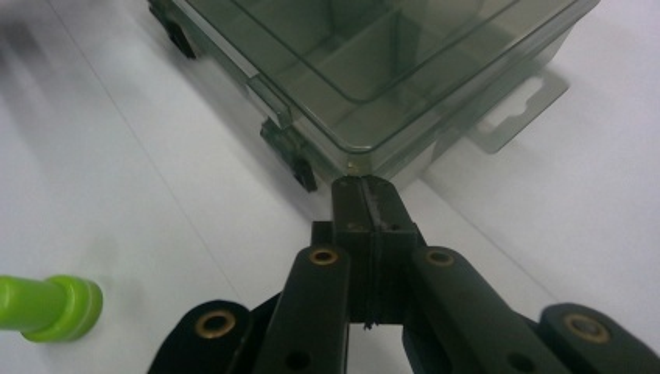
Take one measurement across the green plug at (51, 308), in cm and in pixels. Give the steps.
Actual size ≈ 2.4 cm
Endpoints: (51, 278), (51, 340)
Size in pixels = 340 − 278 = 62 px
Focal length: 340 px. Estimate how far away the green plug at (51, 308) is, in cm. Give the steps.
Distance from the camera = focal length × actual size / size in pixels = 340 × 2.4 / 62 = 13.2 cm
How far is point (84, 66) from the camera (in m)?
0.22
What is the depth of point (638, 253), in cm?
12.5
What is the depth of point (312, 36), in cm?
18.3
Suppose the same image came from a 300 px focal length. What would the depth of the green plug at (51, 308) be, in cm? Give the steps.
Distance from the camera = focal length × actual size / size in pixels = 300 × 2.4 / 62 = 11.6 cm
